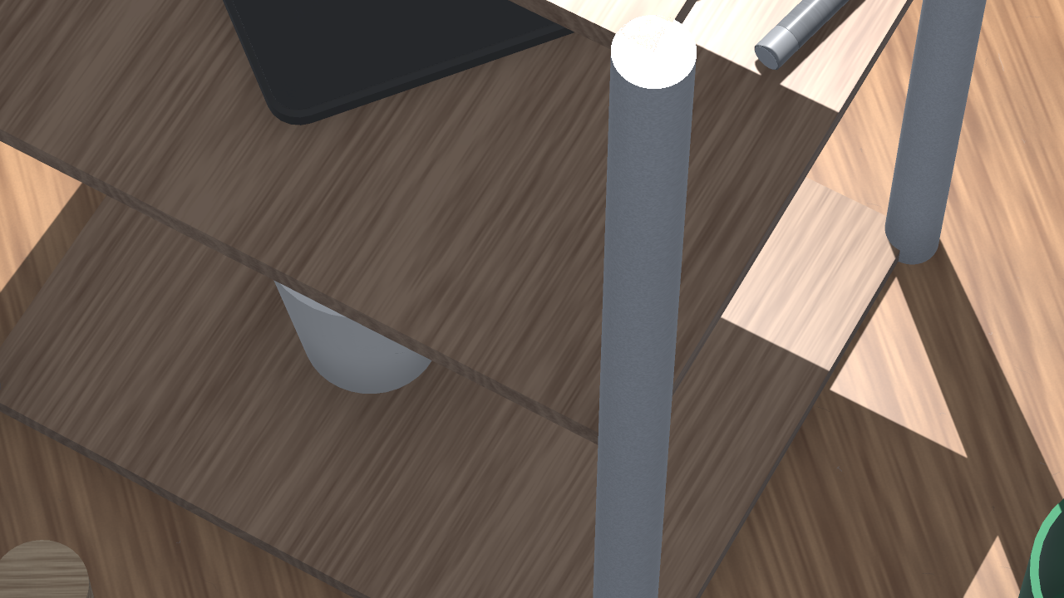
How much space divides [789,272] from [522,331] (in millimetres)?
294

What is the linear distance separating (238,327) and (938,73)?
0.946 feet

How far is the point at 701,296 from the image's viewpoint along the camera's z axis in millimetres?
1206

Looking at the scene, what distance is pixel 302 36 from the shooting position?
124.0cm

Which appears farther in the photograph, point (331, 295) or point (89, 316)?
point (89, 316)

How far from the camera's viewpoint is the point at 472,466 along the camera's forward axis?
4.726ft

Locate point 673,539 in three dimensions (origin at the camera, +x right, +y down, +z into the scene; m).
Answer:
(0.052, 0.088, 1.427)

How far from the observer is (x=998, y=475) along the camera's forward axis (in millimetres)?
1448

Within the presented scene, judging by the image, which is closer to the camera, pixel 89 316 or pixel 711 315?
pixel 711 315

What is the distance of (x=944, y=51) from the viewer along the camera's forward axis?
1347 millimetres

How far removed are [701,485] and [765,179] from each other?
23.7cm

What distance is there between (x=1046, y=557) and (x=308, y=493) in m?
0.272

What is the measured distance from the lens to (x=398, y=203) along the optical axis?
122.2 centimetres

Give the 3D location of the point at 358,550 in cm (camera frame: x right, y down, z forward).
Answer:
(-6.3, 9.2, 142.5)

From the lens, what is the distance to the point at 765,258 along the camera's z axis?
1480mm

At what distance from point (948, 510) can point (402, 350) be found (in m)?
0.211

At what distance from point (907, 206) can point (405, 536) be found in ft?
0.733

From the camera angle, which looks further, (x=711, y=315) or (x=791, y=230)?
(x=791, y=230)

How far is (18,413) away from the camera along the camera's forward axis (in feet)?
4.761

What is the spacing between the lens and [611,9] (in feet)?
3.207

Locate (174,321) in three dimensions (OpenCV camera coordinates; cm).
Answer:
(-13.5, 0.8, 146.8)
